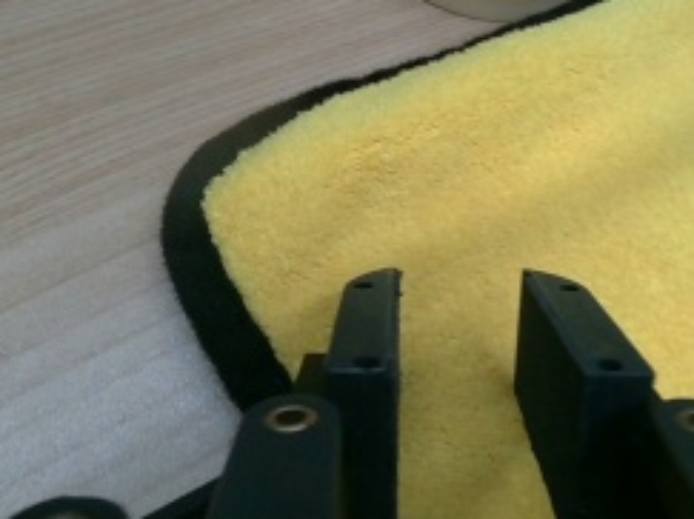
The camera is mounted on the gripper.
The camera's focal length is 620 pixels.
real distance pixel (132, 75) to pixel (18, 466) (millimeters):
88
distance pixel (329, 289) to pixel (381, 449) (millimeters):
39
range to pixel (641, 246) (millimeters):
132
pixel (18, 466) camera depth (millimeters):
102
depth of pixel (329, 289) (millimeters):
108
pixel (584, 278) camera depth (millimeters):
127
